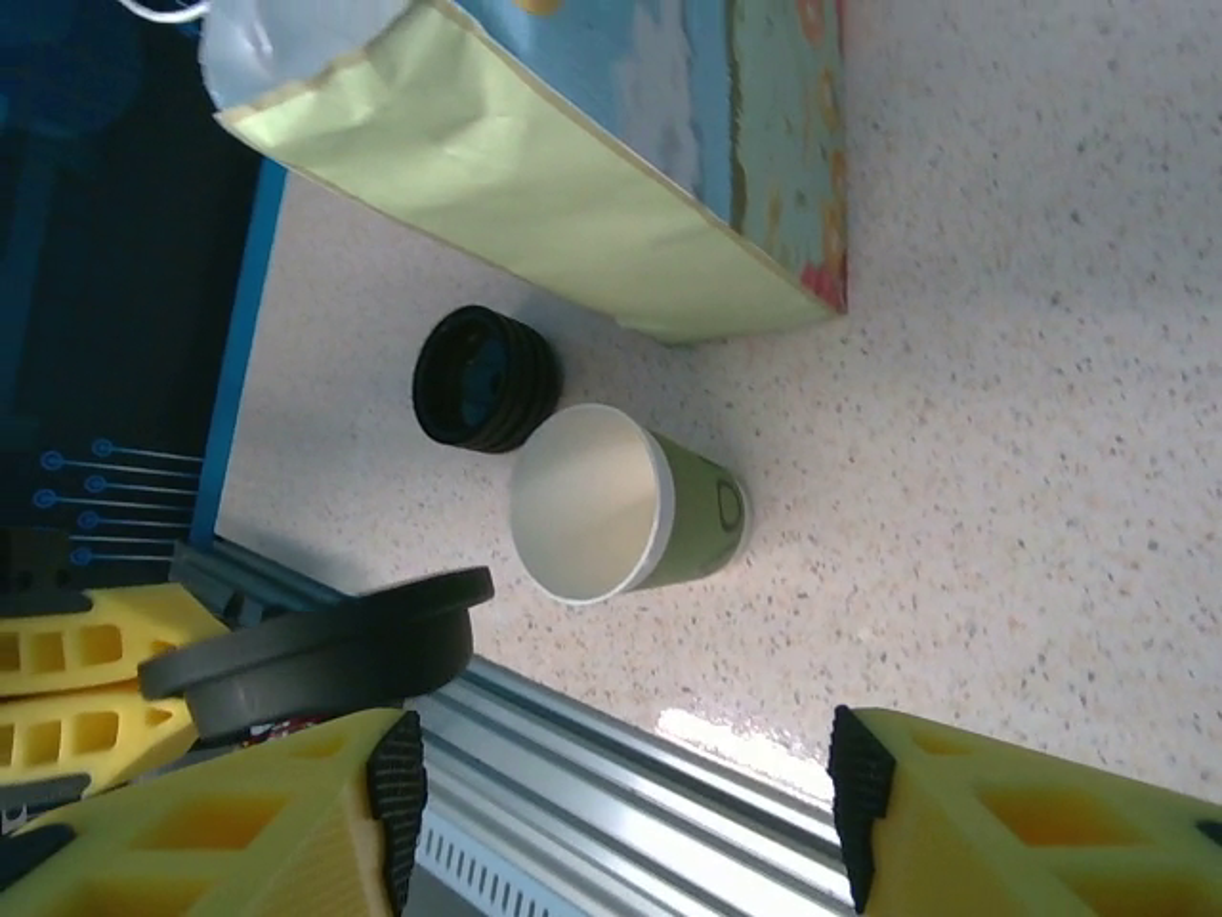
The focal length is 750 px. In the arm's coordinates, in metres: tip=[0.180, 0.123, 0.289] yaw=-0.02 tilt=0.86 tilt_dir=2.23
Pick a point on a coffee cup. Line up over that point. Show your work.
Coffee cup: at (611, 505)
Going straight down, the gripper lands at: (1012, 636)
Error right in the picture ≈ -0.184 m
Error up in the picture ≈ 0.067 m
Picture right, in the arm's axes = (cos(yaw), sin(yaw)) = (cos(-0.02), sin(-0.02)) = (1.000, -0.020)
Picture up, in the arm's axes = (-sin(yaw), cos(yaw)) = (0.020, 1.000)
Move = error right * picture right + error up * picture up = -0.184 * (1.000, -0.020) + 0.067 * (0.020, 1.000) = (-0.183, 0.071) m
New position = tip + move = (0.180, 0.123) + (-0.183, 0.071) = (-0.003, 0.194) m
Distance to move = sqrt((-0.183)^2 + 0.071^2) = 0.196 m
Lined up already (within 0.02 m)? 0.196 >= 0.02, so no
